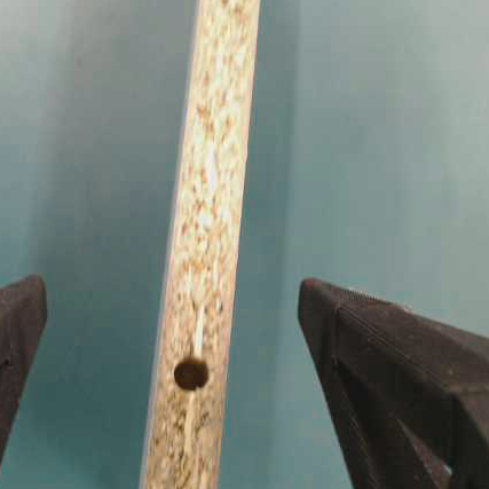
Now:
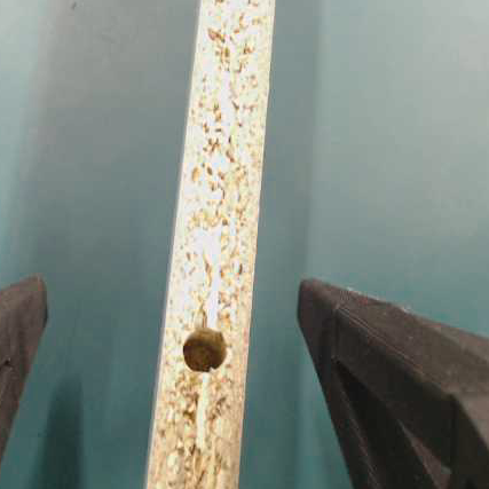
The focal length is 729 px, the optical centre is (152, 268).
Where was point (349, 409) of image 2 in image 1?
on the gripper
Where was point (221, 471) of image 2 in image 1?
[204, 472]
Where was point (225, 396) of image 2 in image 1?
[207, 412]
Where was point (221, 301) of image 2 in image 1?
[205, 333]
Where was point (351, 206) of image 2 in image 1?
[318, 242]
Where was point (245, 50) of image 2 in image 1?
[227, 122]
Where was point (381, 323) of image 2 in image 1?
on the gripper
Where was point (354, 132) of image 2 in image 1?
[323, 176]
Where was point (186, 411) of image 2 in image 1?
[176, 424]
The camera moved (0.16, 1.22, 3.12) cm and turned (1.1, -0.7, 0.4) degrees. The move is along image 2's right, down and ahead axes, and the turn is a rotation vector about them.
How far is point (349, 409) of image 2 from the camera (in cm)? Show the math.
Match in image 1: it moves with the camera, so can't triangulate
Depth by eye ≈ 13.7 cm
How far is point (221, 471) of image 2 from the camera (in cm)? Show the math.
Match in image 1: (204, 472)
Lens distortion: small
Without the rotation = (204, 472) rotated by (-1.1, 0.7, -0.4) degrees = (215, 487)
Shift in y = 487 - 471 = 16 px
Pixels from centre = 487 - 268 = 219 px
Depth = (focal length × move down - pixels from centre × move ahead) / shift = (729 × 1.22 - 219 × 3.12) / 16 = (889.38 - 683.28) / 16 = 206.1 / 16 = 12.9 cm
